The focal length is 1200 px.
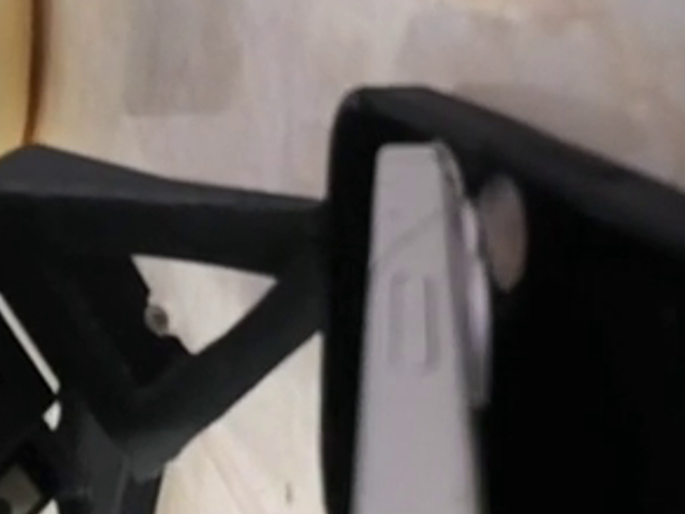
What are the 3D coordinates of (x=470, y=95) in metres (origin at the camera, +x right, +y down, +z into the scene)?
(0.018, -0.022, 0.164)

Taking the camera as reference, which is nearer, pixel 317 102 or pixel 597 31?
pixel 597 31

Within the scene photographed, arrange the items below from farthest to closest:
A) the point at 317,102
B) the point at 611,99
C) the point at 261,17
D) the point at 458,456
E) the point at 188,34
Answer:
the point at 188,34 > the point at 261,17 > the point at 317,102 > the point at 611,99 > the point at 458,456

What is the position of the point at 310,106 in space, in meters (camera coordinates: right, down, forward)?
(-0.006, -0.027, 0.218)

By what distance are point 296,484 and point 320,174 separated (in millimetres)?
66

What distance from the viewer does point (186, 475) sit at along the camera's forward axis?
1.053 feet

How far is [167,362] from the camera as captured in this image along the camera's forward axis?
9.10 inches

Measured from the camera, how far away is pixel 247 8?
0.25 metres

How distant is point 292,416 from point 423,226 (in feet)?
0.44

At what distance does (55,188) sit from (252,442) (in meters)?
0.09

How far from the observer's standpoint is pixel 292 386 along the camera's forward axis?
239 mm

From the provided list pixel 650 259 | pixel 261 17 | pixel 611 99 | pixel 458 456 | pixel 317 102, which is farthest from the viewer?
pixel 261 17

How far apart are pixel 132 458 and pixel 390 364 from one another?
0.496ft

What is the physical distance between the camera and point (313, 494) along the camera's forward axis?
9.17 inches

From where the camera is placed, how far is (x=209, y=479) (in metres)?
0.30

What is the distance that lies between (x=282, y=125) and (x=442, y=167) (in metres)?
0.11

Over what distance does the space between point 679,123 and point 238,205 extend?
0.08m

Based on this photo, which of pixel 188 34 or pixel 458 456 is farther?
pixel 188 34

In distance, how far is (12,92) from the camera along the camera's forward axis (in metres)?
0.47

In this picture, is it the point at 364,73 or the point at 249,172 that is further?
the point at 249,172

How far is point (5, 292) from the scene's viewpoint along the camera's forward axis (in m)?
0.22

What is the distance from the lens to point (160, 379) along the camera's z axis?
22.2 cm

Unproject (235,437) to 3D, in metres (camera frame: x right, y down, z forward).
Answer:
(-0.025, 0.042, 0.275)
